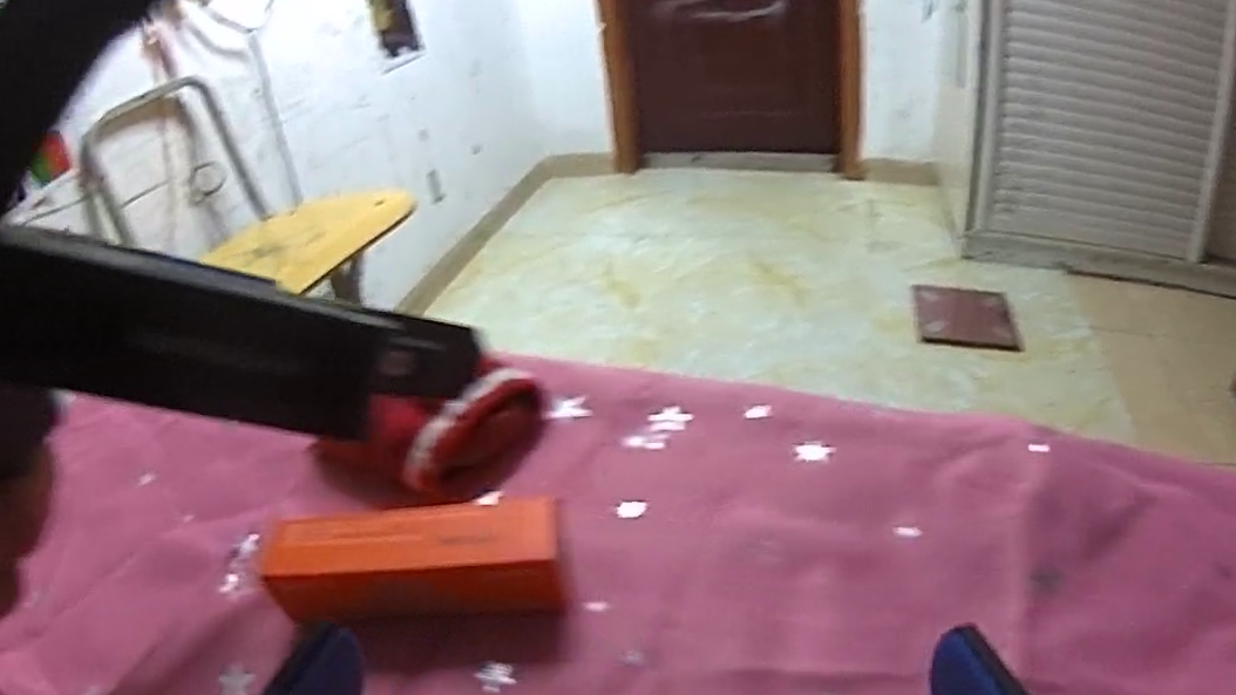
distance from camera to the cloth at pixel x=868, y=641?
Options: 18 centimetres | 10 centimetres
18 centimetres
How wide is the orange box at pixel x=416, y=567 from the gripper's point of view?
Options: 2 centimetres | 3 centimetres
3 centimetres
